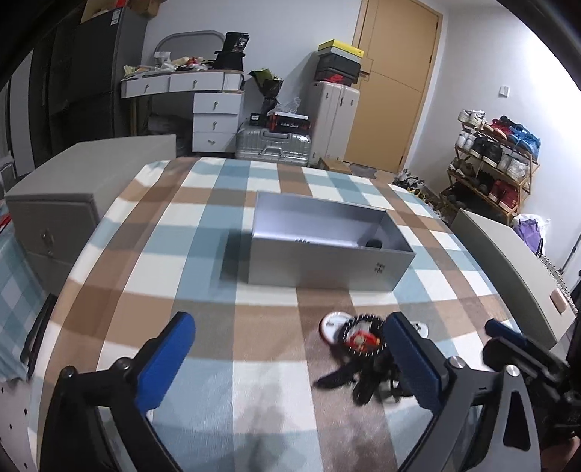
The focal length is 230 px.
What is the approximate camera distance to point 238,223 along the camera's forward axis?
1.080ft

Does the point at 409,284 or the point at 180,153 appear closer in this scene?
the point at 409,284

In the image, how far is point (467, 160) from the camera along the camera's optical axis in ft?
4.396

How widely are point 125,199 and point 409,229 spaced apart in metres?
0.537

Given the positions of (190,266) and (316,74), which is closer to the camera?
(190,266)

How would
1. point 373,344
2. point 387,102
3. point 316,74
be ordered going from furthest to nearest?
point 387,102 > point 316,74 > point 373,344

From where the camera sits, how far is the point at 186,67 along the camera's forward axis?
1231 millimetres

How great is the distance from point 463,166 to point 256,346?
1789mm

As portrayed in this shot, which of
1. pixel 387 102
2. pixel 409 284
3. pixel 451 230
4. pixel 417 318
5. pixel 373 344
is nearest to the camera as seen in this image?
pixel 373 344

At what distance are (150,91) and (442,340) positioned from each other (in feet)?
6.409

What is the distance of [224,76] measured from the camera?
1264mm

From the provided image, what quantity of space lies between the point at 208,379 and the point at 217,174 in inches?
15.95

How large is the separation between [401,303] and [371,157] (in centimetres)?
232.1

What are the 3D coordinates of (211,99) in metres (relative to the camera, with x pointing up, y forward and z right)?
(0.967, 1.354, -0.550)

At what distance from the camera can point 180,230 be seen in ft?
0.965

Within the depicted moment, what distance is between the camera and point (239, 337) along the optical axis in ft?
0.623

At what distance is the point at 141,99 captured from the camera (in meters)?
1.464

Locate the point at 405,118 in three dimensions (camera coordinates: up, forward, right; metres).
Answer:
(1.257, 1.986, 1.198)

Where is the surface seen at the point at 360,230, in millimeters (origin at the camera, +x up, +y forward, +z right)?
(8, 326, 102)

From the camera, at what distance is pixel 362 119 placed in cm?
200.0

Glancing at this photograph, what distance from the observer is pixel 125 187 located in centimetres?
34.8

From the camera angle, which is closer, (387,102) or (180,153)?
(180,153)

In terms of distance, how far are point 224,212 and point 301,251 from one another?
0.177 metres
